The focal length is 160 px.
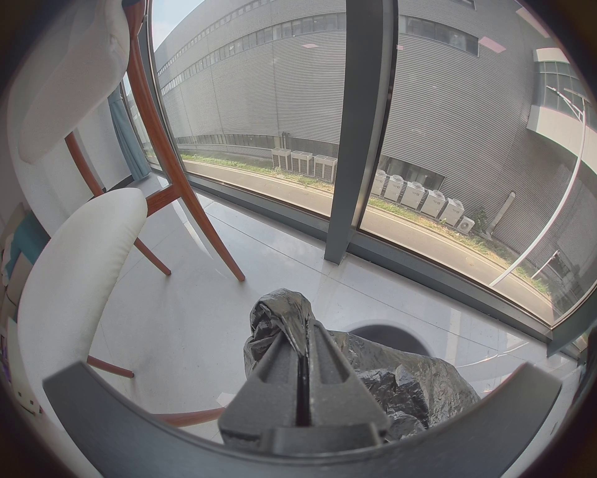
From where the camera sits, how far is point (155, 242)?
0.678m

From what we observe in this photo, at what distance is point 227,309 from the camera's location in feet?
1.565

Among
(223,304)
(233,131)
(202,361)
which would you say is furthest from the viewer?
(233,131)

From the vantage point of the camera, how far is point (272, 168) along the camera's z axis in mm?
679

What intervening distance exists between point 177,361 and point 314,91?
0.940m

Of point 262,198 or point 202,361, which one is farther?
point 262,198

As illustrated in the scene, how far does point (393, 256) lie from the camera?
1.762ft

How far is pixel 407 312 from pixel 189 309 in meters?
0.745

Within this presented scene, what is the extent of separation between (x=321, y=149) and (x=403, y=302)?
1.973ft

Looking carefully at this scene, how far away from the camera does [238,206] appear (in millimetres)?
851

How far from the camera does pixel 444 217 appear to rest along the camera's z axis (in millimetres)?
416

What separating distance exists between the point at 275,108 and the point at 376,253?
2.126 feet

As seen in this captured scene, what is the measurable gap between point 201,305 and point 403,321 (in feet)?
2.235

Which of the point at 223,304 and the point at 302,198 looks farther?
the point at 302,198

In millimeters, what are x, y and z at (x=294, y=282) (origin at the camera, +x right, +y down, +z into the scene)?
(-15, 145, 547)

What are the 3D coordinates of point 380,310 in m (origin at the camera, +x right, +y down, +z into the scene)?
(0.266, 0.228, 0.467)

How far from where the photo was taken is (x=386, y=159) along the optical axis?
415 millimetres

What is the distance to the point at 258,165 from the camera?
2.336 ft

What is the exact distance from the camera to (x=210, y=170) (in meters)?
0.955

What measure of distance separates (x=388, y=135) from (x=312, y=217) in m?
0.421

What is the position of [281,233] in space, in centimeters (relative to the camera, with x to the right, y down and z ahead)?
(-7.7, -2.8, 70.6)

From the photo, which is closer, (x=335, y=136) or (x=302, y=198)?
(x=335, y=136)

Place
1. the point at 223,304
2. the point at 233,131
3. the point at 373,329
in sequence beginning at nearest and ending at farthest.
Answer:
the point at 373,329 < the point at 223,304 < the point at 233,131
